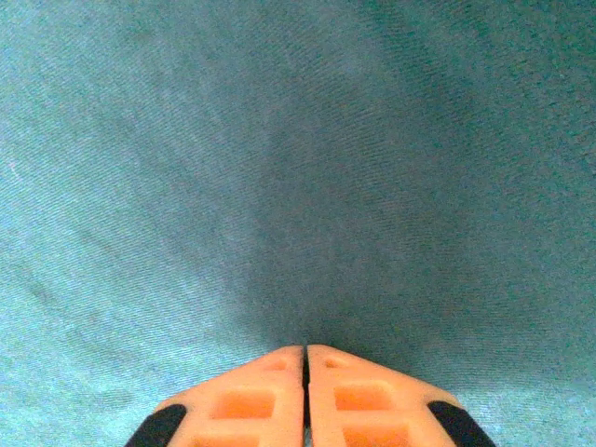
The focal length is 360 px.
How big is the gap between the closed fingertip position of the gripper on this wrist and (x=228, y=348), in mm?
23

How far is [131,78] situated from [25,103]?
0.035 meters

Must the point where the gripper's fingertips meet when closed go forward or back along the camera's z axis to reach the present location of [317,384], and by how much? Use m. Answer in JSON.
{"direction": "back", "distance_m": 0.023}

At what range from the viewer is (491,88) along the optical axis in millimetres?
67

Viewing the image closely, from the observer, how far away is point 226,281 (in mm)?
96

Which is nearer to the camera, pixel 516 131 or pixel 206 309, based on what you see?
pixel 516 131

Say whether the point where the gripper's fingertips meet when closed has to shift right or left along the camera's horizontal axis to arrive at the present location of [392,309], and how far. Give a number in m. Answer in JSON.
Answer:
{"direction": "right", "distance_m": 0.020}

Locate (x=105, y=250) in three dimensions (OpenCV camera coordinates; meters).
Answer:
(-0.056, 0.008, 0.104)

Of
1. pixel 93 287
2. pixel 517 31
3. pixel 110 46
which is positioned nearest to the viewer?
pixel 517 31

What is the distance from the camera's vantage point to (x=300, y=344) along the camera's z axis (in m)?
0.095

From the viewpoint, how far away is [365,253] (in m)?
0.083

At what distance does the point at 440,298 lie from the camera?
0.267ft

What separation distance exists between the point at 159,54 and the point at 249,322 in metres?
0.070

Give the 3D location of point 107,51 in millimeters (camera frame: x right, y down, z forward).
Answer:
(-46, -41, 86)

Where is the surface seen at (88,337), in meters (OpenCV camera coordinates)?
(-0.069, 0.037, 0.117)

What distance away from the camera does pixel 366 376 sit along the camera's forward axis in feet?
0.238

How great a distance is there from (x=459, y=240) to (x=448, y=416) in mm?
35

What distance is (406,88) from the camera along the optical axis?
0.232ft

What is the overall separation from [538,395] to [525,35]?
7.6cm

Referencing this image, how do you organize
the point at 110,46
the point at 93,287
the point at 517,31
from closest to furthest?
the point at 517,31, the point at 110,46, the point at 93,287

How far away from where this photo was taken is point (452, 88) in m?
0.069

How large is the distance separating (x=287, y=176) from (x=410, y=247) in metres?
0.032

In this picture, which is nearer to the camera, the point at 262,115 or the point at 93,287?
the point at 262,115

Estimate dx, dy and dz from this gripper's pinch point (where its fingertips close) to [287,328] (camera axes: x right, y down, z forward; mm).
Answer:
(-5, -8, 2)

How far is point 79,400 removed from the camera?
127mm

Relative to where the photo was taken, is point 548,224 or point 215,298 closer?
point 548,224
